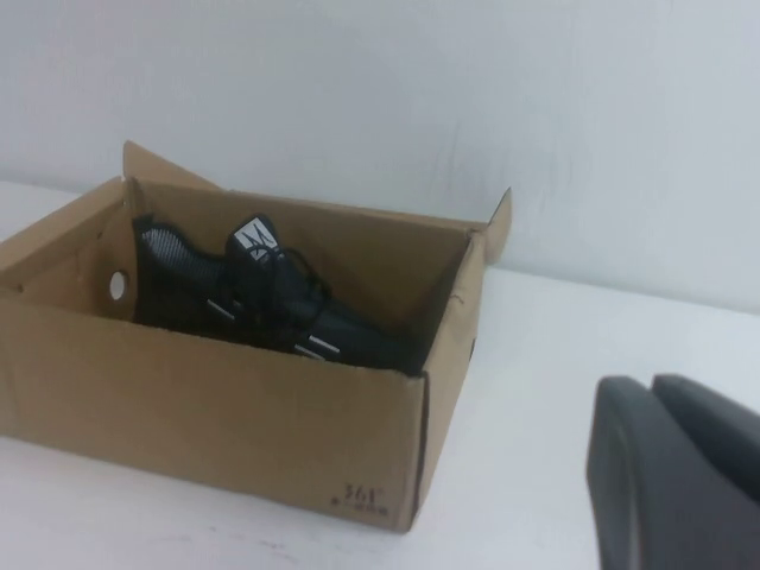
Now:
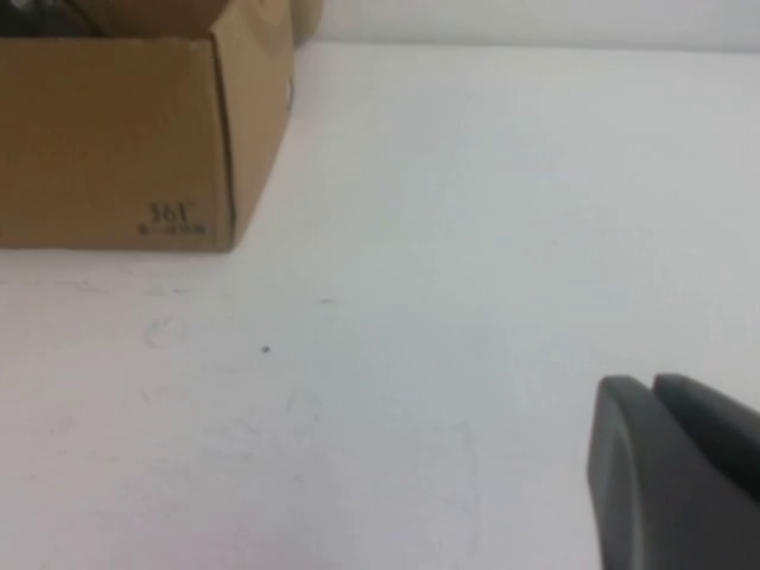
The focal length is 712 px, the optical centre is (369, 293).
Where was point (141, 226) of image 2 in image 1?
[335, 498]
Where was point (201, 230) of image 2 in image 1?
[384, 513]
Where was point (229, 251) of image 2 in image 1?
[406, 533]
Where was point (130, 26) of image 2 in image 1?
[341, 276]
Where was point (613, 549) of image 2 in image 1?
on the gripper
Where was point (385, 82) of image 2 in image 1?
[560, 329]
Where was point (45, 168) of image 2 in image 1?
[266, 445]
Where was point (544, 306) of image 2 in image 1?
out of view
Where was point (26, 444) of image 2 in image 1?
out of view
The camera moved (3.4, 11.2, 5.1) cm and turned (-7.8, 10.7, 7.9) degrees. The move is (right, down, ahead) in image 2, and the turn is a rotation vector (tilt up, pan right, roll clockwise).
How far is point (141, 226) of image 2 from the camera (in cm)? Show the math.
In image 1: (335, 498)
Lens distortion: small
Without the rotation = (335, 498) rotated by (7.8, -10.7, -7.9) degrees = (224, 412)
Parallax in y = 412 - 226 = 186 px
Pixels from centre = 412 - 293 = 119 px
Depth = (focal length * move down - pixels from centre * move ahead) / parallax = (712 * 11.2 - 119 * 5.1) / 186 = (7974.4 - 606.9) / 186 = 7367.5 / 186 = 39.6 cm
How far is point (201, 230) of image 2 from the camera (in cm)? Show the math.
In image 1: (384, 513)
Lens distortion: small
Without the rotation = (384, 513) rotated by (7.8, -10.7, -7.9) degrees = (275, 417)
Parallax in y = 417 - 230 = 187 px
Pixels from centre = 417 - 293 = 124 px
Depth = (focal length * move down - pixels from centre * move ahead) / parallax = (712 * 11.2 - 124 * 5.1) / 187 = (7974.4 - 632.4) / 187 = 7342 / 187 = 39.3 cm
